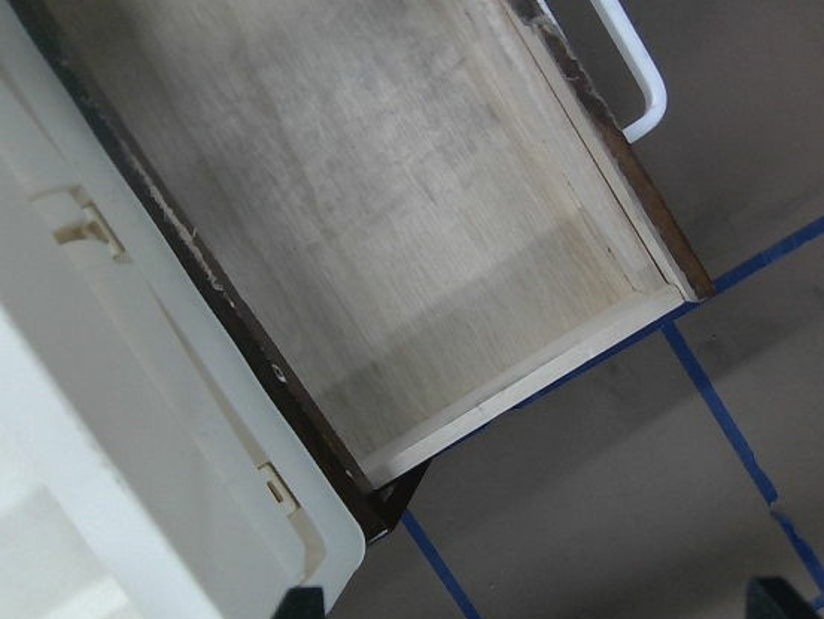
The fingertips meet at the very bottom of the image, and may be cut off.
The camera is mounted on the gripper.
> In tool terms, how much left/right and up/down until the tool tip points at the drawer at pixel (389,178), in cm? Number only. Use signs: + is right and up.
-6.2, +12.5
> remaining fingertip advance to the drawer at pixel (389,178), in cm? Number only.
22.4
